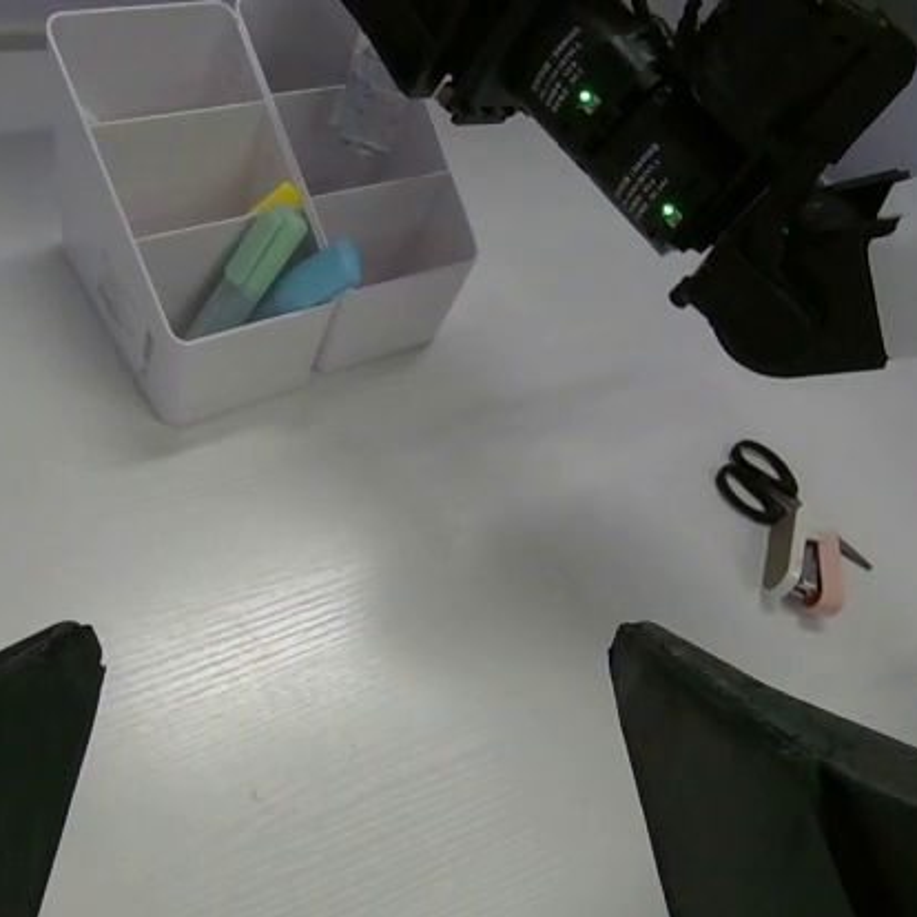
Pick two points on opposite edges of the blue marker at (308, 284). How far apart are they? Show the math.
Real size ≈ 6.5 cm
Endpoints: (250, 318), (360, 256)
Size in pixels = sqrt((360 - 250)^2 + (318 - 256)^2) = 126 px
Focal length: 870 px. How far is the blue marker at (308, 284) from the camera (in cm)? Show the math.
Depth = focal length * real size / size in pixels = 870 * 6.5 / 126 = 44.9 cm
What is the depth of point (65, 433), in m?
0.441
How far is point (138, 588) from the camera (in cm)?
41.3
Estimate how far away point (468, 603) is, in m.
0.461
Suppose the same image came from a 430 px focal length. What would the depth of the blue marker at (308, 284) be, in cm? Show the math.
Depth = focal length * real size / size in pixels = 430 * 6.5 / 126 = 22.2 cm
